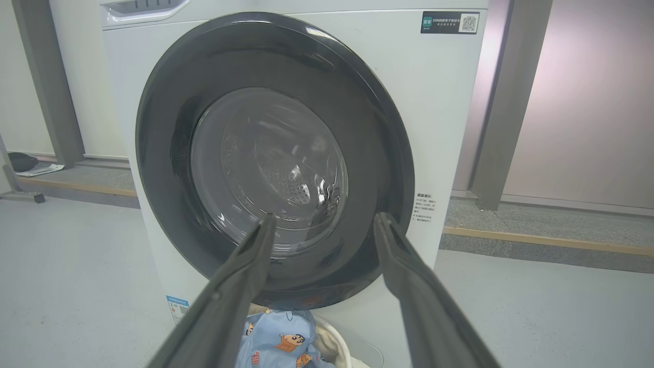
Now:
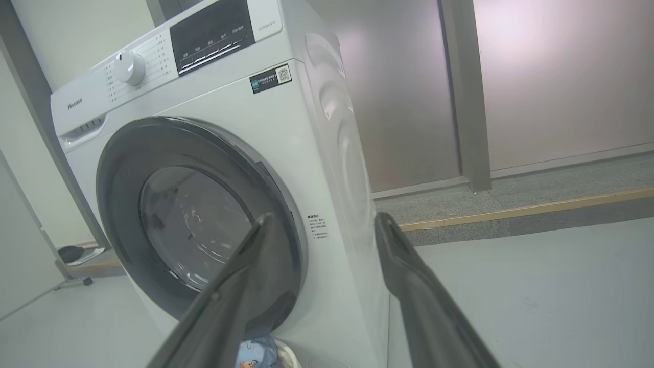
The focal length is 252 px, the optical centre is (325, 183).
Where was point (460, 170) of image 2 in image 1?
[470, 185]
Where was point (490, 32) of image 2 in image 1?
[544, 63]
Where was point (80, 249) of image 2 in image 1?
[34, 160]
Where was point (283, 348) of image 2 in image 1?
[324, 327]
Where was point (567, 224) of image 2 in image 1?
[560, 260]
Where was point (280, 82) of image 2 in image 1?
[460, 30]
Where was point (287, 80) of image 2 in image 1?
[470, 31]
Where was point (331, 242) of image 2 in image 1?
[431, 227]
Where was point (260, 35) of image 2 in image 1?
out of view
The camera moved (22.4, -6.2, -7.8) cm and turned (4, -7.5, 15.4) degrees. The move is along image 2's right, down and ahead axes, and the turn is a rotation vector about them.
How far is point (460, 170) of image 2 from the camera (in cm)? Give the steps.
In image 1: (470, 185)
Lens distortion: small
Corrected for the turn = (470, 185) rotated by (-4, 7.5, -15.4) degrees = (514, 157)
Parallax in x = 514 - 460 = 54 px
Pixels from centre = 514 - 325 = 189 px
Depth = (focal length * move right - pixels from centre * move ahead) / parallax = (252 * 22.4 - 189 * (-7.8)) / 54 = (5644.8 - (-1474.2)) / 54 = 7119 / 54 = 131.8 cm
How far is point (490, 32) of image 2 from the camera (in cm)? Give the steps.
In image 1: (544, 63)
Lens distortion: too large to triangulate
Depth ~ 108.1 cm
